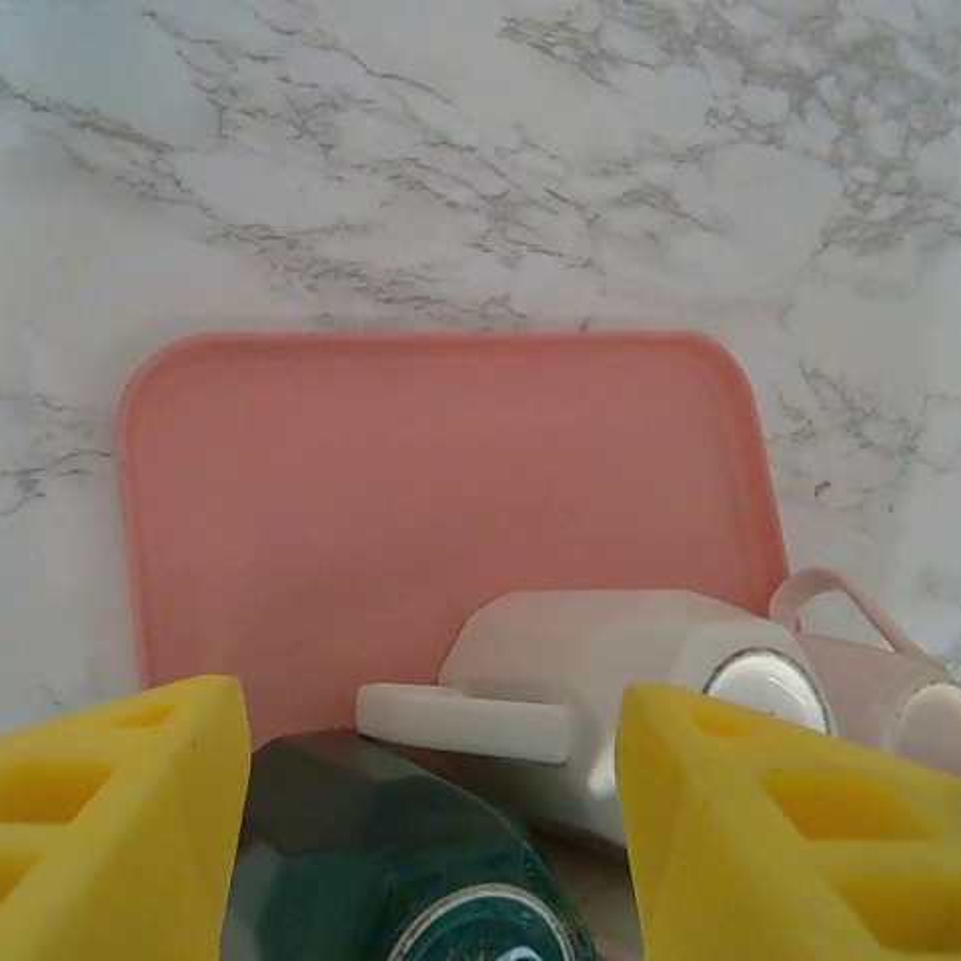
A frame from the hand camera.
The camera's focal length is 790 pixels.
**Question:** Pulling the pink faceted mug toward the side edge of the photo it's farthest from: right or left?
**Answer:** left

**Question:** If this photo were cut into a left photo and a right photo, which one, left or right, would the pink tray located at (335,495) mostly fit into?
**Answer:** left

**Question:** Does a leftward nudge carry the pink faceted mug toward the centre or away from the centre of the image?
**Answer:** toward the centre

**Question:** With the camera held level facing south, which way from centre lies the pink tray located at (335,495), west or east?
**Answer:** east

